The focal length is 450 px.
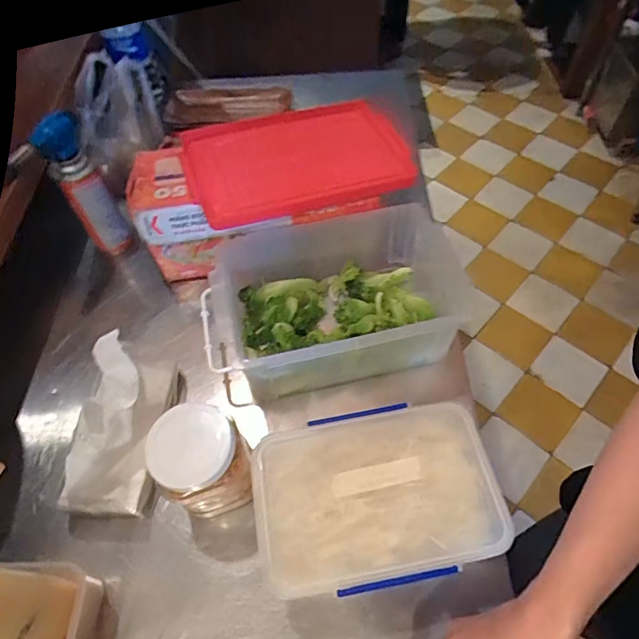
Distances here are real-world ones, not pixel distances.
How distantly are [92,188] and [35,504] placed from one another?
464mm

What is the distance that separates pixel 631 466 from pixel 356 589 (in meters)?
0.267

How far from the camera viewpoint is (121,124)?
0.822 meters

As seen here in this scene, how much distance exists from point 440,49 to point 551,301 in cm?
152.4

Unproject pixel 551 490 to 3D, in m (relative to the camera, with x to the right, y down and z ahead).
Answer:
(0.731, 0.539, 1.424)

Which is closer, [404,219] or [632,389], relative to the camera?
[404,219]

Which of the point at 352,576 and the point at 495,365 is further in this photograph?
the point at 495,365

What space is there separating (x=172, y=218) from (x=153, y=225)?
3.0cm

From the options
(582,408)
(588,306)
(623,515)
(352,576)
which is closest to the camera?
(623,515)

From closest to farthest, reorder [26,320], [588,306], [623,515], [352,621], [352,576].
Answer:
[623,515] → [352,576] → [352,621] → [26,320] → [588,306]

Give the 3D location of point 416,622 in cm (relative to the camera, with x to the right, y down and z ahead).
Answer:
(10.4, 32.4, 48.3)

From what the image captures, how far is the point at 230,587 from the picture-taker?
513 millimetres

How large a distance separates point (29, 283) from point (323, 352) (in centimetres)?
48.4

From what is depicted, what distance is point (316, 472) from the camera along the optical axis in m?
0.503

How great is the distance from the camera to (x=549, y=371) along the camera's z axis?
1.682 m

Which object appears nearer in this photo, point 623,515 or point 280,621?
point 623,515

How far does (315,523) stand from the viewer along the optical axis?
47.5 centimetres

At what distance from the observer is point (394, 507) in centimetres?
47.3

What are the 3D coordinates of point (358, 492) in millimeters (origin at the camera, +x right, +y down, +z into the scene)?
(41, 182, 476)

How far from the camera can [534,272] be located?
6.210 ft

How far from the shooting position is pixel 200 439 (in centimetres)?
46.8

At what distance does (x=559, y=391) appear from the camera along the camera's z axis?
165.4cm

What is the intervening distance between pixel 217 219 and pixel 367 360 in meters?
0.272
